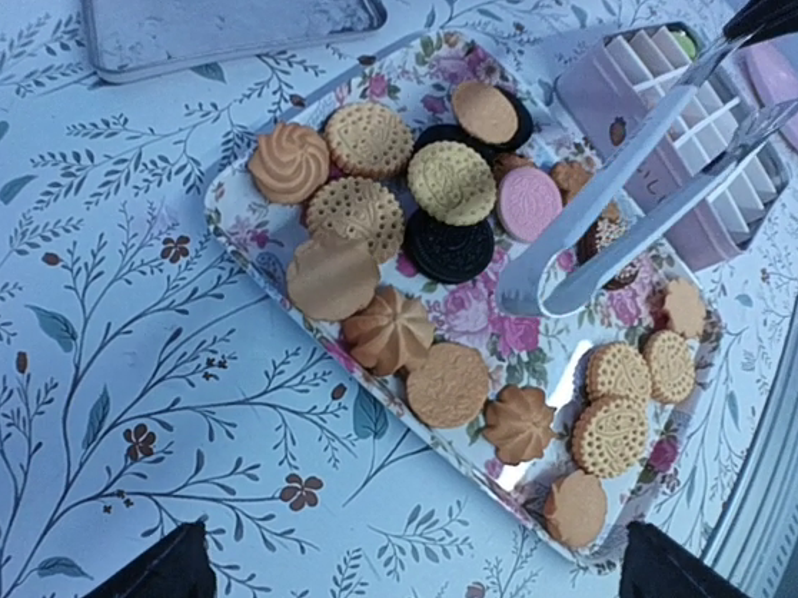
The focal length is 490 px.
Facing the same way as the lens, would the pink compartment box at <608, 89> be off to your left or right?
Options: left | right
right
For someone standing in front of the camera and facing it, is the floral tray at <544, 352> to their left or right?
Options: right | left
left
